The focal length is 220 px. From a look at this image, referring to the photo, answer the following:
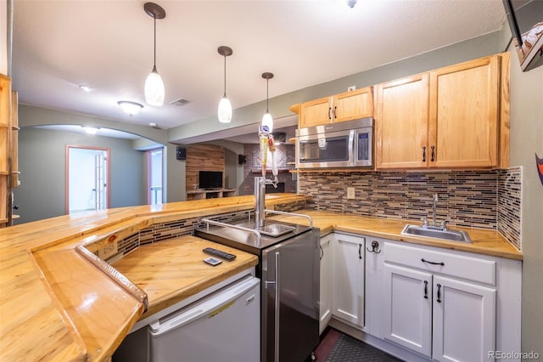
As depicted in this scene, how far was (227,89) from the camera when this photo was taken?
9.23 feet

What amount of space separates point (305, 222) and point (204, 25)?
5.87 ft

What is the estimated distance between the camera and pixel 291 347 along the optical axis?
4.53 feet

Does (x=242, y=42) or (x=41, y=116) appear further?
(x=41, y=116)

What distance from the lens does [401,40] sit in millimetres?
1800

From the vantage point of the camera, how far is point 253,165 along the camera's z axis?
7078 mm

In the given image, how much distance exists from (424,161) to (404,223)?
1.97ft

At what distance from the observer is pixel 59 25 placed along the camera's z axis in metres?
1.65

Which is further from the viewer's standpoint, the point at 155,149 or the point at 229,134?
the point at 155,149

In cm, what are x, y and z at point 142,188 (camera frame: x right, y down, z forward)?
(-391, 22, 671)

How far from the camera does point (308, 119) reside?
97.1 inches

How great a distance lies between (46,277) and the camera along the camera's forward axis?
2.14 feet

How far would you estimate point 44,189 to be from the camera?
16.3 feet

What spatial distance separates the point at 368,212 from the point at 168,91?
9.43 ft

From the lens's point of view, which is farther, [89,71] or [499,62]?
[89,71]

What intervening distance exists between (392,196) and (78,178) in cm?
765

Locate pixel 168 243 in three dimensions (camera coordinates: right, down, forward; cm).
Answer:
(-64, 39, 139)

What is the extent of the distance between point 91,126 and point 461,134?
533 centimetres

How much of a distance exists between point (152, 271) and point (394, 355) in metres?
1.87

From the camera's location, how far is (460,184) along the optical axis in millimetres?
1890

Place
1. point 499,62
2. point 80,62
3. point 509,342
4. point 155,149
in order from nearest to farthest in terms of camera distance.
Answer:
point 509,342 < point 499,62 < point 80,62 < point 155,149

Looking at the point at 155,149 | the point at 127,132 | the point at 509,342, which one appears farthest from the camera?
the point at 155,149

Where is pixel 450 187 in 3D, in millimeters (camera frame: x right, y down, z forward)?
(1551, 55, 1930)
